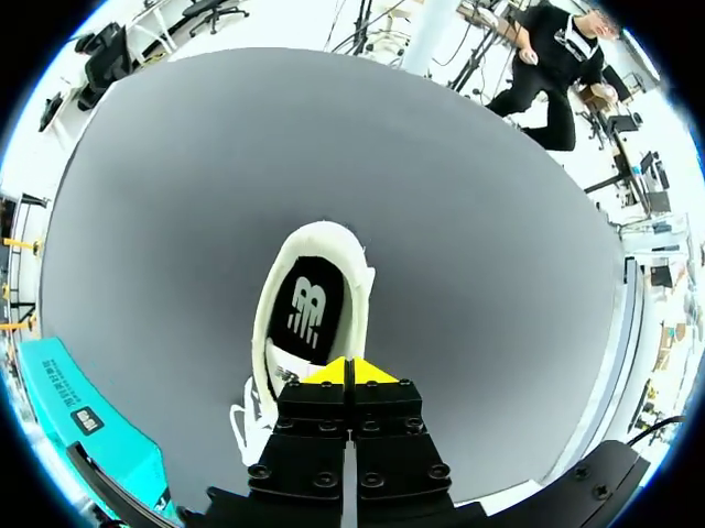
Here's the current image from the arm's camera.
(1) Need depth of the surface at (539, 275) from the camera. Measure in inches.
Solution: ~10.4 in.
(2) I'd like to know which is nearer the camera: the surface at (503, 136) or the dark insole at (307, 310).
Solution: The dark insole at (307, 310).
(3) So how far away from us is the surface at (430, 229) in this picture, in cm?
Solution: ~24.9 cm.
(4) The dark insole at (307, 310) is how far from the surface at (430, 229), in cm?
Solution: ~15.9 cm.
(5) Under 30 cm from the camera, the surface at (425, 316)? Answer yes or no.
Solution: Yes.
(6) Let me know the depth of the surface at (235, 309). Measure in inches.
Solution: ~8.8 in.
